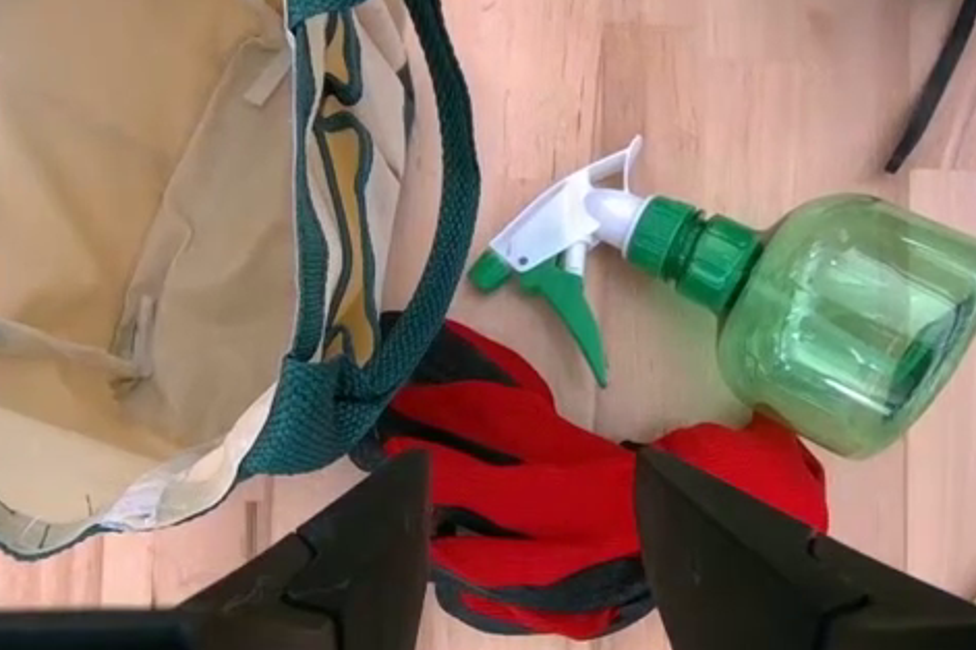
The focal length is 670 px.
Someone meant to say 'the left one' of the red gloves at (533, 487) and the green spray bottle at (823, 301), as the camera sees them, but said 'the right one' by mistake. Which did they intend, the red gloves at (533, 487) or the green spray bottle at (823, 301)? Answer: the red gloves
A person faces the camera. To push the green spray bottle at (823, 301) toward the red gloves at (533, 487), which way should they slide it, their right or left? Answer: right
In top-left-origin pixel coordinates, would checking whether the y of the green spray bottle at (823, 301) exceeds the y of the red gloves at (533, 487) return true? Answer: no
